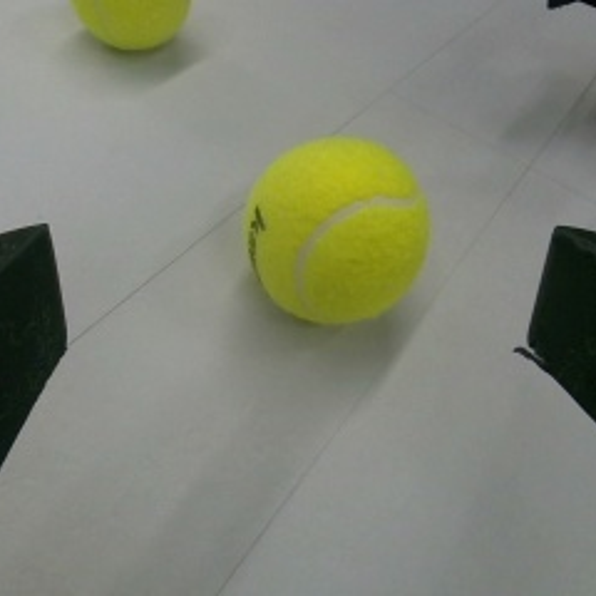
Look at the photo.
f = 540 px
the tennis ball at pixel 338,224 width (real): 59mm
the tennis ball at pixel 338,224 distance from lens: 166mm
